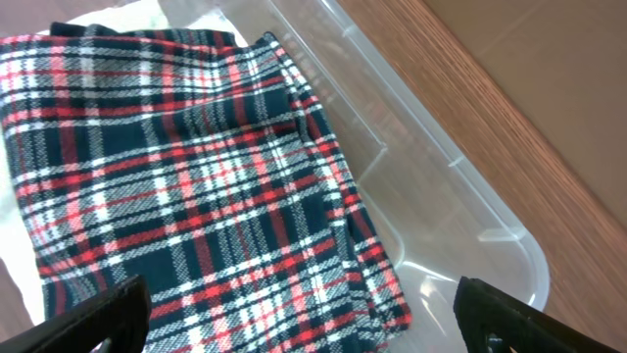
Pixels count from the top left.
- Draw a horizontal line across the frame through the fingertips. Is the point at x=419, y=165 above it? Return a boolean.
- True.
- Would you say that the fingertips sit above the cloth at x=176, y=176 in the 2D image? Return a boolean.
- False.
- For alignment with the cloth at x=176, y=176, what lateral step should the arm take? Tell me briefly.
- Maybe 2.7 inches left.
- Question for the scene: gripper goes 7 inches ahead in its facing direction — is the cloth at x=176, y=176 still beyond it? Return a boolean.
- false
